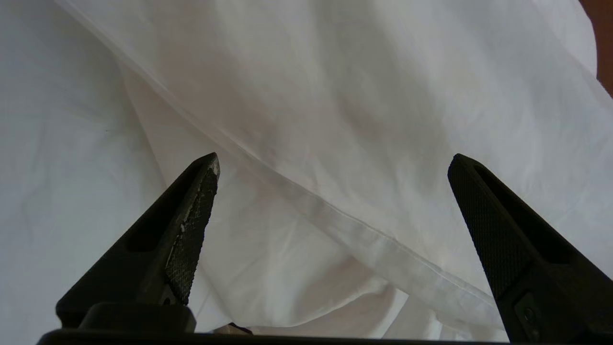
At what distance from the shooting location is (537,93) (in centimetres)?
14.9

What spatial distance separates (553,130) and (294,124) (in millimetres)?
131

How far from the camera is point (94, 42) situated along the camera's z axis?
0.156m

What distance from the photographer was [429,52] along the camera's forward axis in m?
0.129

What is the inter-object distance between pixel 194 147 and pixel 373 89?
0.093 metres

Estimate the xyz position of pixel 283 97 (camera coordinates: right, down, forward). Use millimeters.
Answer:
(-10, -32, 127)

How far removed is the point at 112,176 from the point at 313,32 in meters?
0.127

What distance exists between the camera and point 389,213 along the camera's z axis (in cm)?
14.9

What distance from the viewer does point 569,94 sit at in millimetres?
153

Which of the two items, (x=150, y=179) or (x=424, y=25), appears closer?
(x=424, y=25)

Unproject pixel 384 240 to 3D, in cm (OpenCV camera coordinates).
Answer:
(3.7, 3.1, 15.1)

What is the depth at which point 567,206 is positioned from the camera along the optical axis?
165 millimetres

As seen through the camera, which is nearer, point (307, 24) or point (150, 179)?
point (307, 24)

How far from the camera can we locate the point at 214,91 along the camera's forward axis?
4.92 inches

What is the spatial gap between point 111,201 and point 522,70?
8.49 inches

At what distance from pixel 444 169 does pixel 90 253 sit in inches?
7.22

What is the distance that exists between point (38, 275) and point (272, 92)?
0.463 feet

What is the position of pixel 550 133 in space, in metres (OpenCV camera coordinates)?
(0.122, -0.022, 0.155)

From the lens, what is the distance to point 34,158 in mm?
141

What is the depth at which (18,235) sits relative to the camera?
0.456ft
